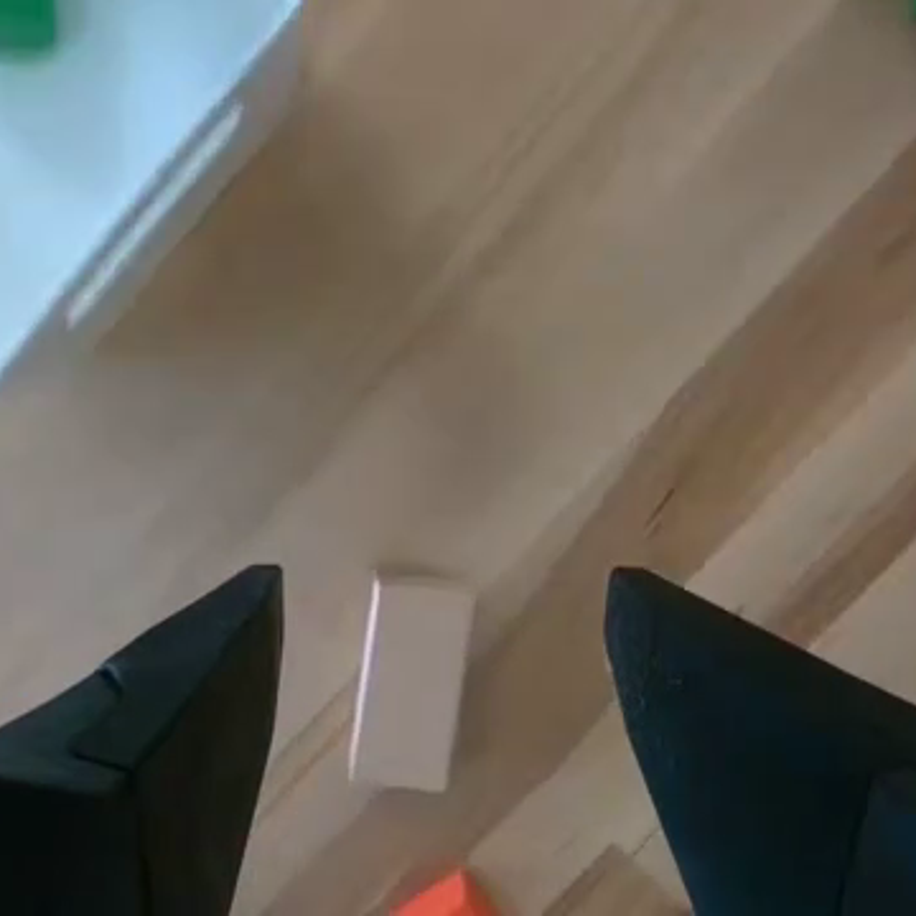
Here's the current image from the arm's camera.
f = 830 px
The tan bar has a depth from the camera of 24.4 cm.
The estimate for the length of the tan bar is 6.4 cm.
The breadth of the tan bar is about 3.0 cm.
